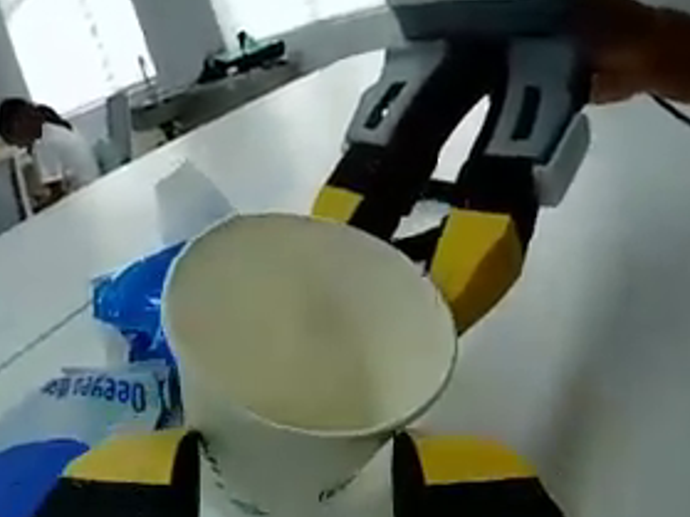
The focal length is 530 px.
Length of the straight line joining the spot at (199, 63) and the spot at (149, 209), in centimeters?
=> Approximately 245.0 centimeters.
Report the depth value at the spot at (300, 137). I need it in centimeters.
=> It's roughly 78.4 centimeters from the lens.
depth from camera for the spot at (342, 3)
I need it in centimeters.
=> Looks like 231.2 centimeters.
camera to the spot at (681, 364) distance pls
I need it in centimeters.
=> Close to 18.6 centimeters.
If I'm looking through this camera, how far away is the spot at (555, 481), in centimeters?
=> Roughly 16.6 centimeters.
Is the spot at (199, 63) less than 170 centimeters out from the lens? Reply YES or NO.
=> NO
